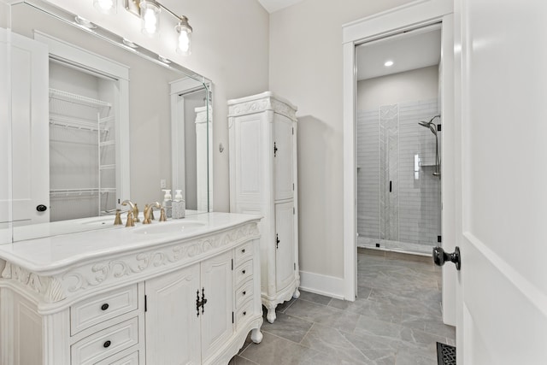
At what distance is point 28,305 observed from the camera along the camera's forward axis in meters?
0.92

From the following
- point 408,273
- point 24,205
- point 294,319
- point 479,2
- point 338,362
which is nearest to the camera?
point 479,2

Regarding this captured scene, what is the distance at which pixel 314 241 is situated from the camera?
265 centimetres

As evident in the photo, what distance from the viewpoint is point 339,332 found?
1925mm

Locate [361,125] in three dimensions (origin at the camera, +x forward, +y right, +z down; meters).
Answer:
(4.36, 1.51, -0.98)

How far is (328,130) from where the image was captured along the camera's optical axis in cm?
256

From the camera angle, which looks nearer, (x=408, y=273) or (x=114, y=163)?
(x=114, y=163)

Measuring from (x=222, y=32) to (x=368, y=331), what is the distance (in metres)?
2.73

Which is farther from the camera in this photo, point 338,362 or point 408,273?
point 408,273

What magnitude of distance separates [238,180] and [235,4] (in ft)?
5.44

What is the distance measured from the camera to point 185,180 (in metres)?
1.91

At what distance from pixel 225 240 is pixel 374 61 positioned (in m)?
3.46

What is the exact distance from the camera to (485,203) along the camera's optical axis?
514 mm

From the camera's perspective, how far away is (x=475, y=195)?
23.2 inches

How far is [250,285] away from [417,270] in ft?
8.12

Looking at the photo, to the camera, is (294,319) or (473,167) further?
(294,319)

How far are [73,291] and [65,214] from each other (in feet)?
1.95

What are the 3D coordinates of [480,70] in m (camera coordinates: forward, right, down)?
(0.53, 0.43, -0.23)

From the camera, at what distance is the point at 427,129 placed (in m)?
3.85

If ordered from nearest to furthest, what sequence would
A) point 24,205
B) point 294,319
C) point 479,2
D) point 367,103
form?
point 479,2 → point 24,205 → point 294,319 → point 367,103

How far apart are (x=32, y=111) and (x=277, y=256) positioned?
1799 millimetres

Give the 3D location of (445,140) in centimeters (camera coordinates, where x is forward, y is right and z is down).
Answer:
(203, 137, -33)

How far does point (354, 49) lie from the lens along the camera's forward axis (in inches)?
96.1
